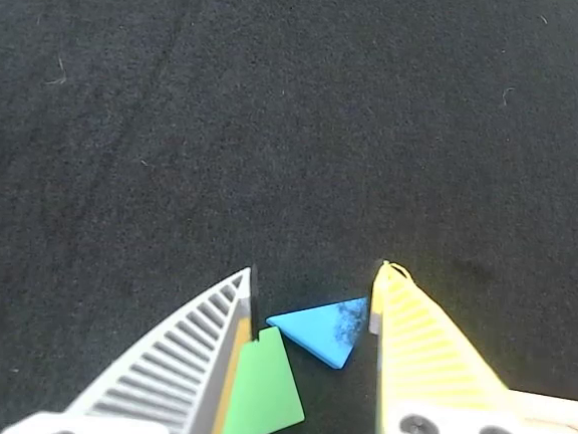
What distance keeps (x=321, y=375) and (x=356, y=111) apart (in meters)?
0.126

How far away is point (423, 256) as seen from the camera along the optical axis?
0.684ft

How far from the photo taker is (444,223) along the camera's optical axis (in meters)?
0.217

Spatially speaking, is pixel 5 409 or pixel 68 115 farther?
pixel 68 115

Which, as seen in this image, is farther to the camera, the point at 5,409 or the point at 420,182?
the point at 420,182

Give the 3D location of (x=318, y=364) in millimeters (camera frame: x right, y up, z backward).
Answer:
(12, -58, -182)

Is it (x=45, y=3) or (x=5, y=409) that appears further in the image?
(x=45, y=3)

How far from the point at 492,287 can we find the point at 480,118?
0.091 m

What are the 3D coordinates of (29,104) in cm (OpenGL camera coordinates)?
(-10.9, 4.7, -19.0)

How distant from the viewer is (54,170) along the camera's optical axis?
184 millimetres

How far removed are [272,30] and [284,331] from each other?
0.150m

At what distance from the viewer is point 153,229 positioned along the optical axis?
7.28 inches

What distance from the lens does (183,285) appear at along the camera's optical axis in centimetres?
18.0

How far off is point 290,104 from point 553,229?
0.144 meters

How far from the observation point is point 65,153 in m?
0.187

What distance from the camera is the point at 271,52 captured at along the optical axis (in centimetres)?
22.8

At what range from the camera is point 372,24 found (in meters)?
0.249

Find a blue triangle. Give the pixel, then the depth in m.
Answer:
(322,331), 0.181 m
